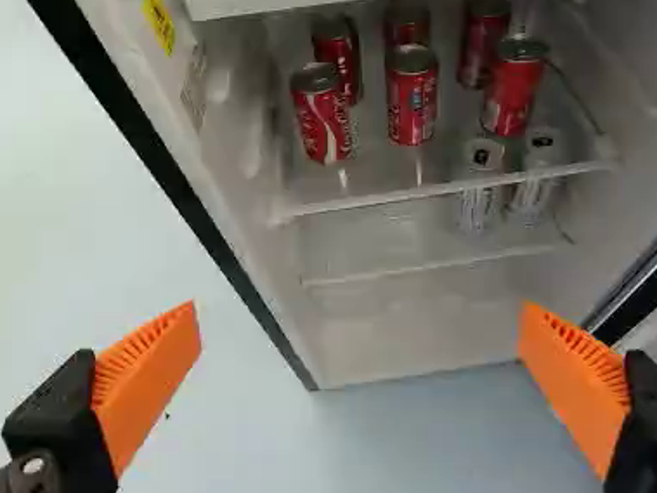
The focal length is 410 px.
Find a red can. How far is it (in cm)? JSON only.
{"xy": [520, 54], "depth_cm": 42.7}
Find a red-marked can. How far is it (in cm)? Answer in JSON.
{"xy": [335, 40], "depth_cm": 47.9}
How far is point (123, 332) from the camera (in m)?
0.804
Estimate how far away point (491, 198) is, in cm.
53.3
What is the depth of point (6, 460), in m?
0.676
